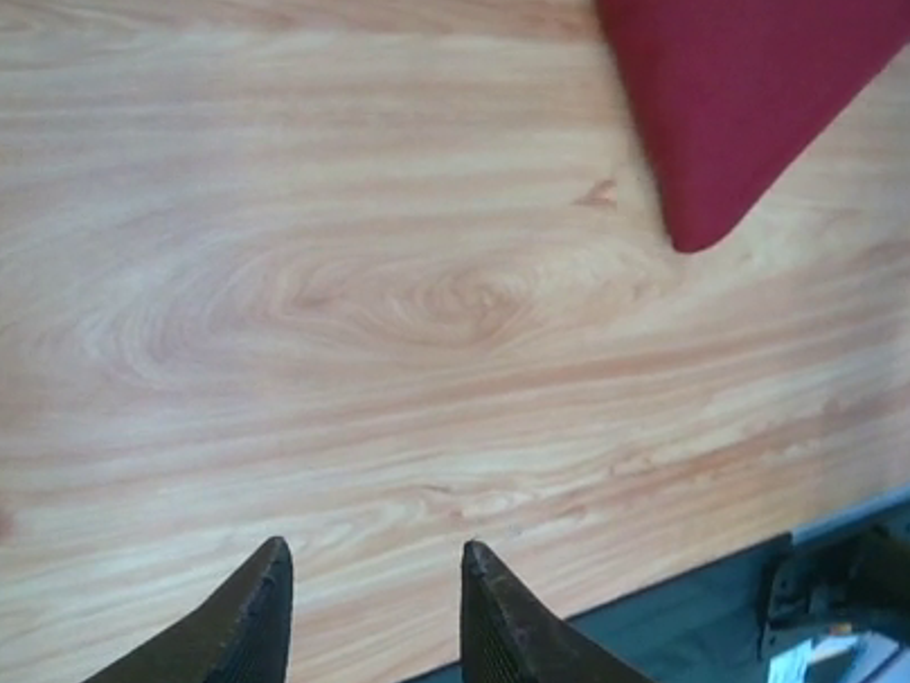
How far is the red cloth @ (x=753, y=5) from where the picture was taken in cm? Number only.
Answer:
36.1
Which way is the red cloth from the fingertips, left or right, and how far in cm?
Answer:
right: 15.4
